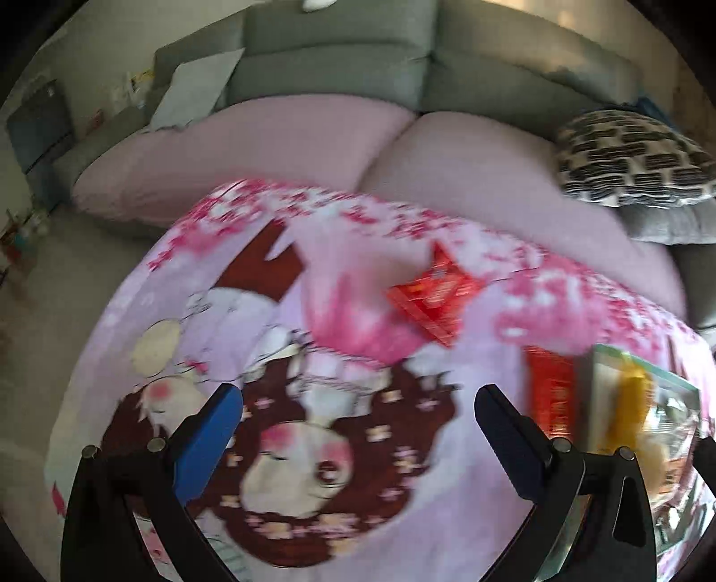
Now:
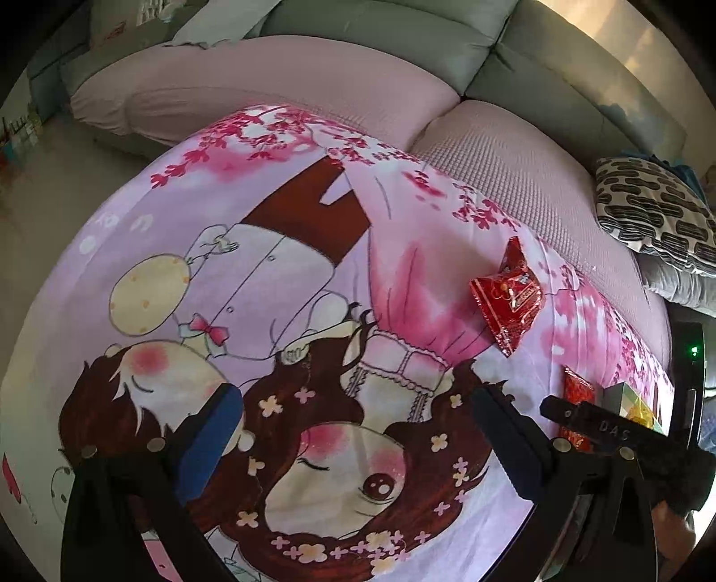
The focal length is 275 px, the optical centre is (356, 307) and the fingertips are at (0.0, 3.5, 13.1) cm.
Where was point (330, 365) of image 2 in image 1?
[279, 379]
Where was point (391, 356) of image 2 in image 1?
[328, 365]
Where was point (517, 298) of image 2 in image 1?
[435, 294]
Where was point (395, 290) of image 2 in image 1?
[326, 313]
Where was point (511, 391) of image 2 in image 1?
[459, 380]
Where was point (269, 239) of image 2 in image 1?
[231, 296]
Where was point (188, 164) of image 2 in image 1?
[174, 249]
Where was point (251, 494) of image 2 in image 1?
[232, 481]
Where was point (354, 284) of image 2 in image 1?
[296, 315]
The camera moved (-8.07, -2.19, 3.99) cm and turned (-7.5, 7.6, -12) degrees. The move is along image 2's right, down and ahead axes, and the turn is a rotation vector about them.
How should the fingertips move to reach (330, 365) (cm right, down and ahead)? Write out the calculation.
Match in image 1: (279, 379)
Lens distortion: small
Without the rotation = (279, 379) rotated by (7.5, -7.6, 12) degrees = (230, 323)
Disparity in x = 230 - 330 = -100 px
Pixels from centre = 230 - 356 = -126 px
Depth = (focal length * move right - pixels from centre * move ahead) / disparity = (275 * (-8.07) - (-126) * 3.99) / (-100) = (-2219.25 - (-502.74)) / (-100) = -1716.51 / (-100) = 17.2 cm
Right of the camera = (x - centre x) * depth / focal length = (330 - 356) * 17.2 / 275 = -1.6 cm
Down from the camera = (y - centre y) * depth / focal length = (365 - 307) * 17.2 / 275 = 3.6 cm
Offset = (right, down, depth) - fingertips = (-1.6, 3.6, 17.2) - (0.0, 3.5, 13.1) = (-1.6, 0.1, 4.1) cm
Would the fingertips close on that exact spot? no
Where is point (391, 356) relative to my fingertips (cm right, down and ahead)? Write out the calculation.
Match in image 1: (328, 365)
Lens distortion: small
Without the rotation = (328, 365) rotated by (7.5, -7.6, 12) degrees = (284, 318)
Disparity in x = 284 - 391 = -107 px
Pixels from centre = 284 - 356 = -72 px
Depth = (focal length * move right - pixels from centre * move ahead) / disparity = (275 * (-8.07) - (-72) * 3.99) / (-107) = (-2219.25 - (-287.28)) / (-107) = -1931.97 / (-107) = 18.1 cm
Right of the camera = (x - centre x) * depth / focal length = (391 - 356) * 18.1 / 275 = 2.3 cm
Down from the camera = (y - centre y) * depth / focal length = (356 - 307) * 18.1 / 275 = 3.2 cm
Offset = (right, down, depth) - fingertips = (2.3, 3.2, 18.1) - (0.0, 3.5, 13.1) = (2.3, -0.3, 5.0) cm
Would the fingertips close on that exact spot? no
